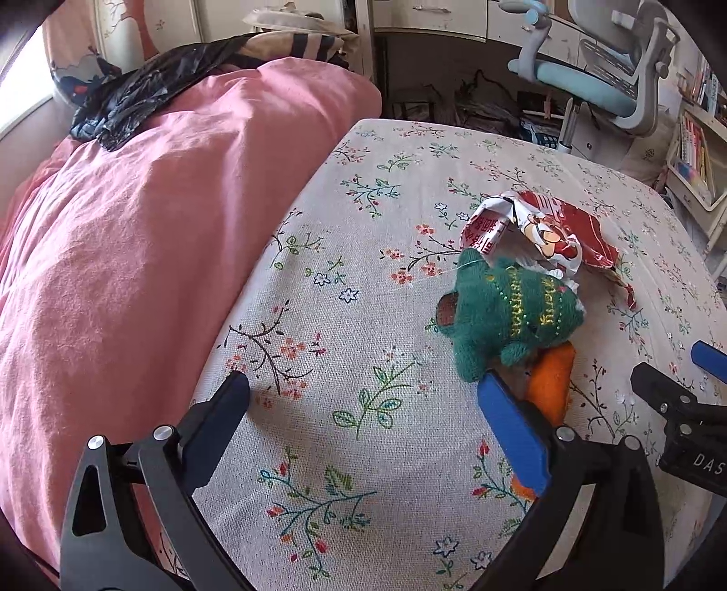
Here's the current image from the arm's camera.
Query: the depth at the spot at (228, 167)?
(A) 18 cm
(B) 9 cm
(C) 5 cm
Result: (A)
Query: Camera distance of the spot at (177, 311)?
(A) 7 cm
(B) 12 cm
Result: (B)
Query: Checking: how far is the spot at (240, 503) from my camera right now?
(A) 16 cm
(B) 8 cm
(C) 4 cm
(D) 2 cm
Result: (B)
